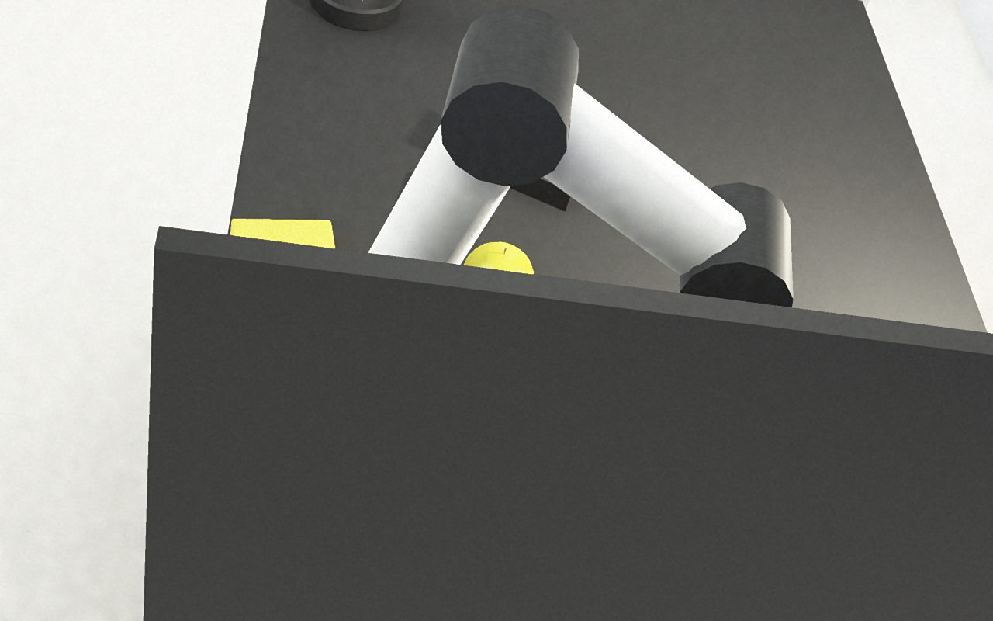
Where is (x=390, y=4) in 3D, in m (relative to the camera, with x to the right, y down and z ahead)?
(-0.148, -0.427, 1.867)

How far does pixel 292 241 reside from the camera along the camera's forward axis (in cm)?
151.8

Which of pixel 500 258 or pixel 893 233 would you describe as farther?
pixel 893 233

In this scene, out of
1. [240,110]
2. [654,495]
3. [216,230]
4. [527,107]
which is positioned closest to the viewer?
[527,107]

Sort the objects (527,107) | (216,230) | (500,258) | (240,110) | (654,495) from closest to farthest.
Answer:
(527,107) < (654,495) < (500,258) < (216,230) < (240,110)

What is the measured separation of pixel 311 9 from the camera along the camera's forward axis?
74.03 inches

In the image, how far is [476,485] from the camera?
38.15 inches

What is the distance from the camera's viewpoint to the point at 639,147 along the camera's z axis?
97.9 cm

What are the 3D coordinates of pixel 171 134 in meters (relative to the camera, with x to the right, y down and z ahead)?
(-0.684, -0.370, 2.817)

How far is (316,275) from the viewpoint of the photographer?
811mm

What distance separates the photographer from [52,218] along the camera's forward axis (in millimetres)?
2583

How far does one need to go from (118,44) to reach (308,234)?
166.6cm

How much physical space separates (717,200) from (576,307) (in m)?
0.243

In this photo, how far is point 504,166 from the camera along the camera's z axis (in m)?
0.939

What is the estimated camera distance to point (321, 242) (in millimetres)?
1525

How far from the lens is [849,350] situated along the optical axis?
0.872 meters

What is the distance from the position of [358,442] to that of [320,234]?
0.639 m

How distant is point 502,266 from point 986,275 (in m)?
1.911

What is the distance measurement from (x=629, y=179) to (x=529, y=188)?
720mm

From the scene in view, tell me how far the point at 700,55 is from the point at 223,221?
3.610ft

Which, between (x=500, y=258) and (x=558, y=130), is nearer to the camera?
(x=558, y=130)

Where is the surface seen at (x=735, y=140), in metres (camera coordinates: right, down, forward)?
(0.334, -0.237, 1.871)
